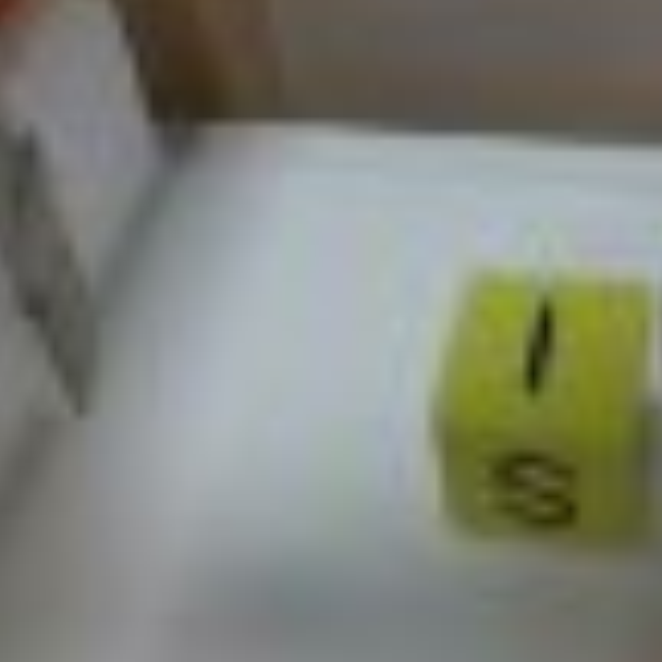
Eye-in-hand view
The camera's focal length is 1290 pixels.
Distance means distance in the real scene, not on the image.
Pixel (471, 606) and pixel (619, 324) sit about 6 cm from each other.
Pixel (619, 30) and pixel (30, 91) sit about 19 cm from each other.
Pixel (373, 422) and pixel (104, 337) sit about 7 cm from each other.
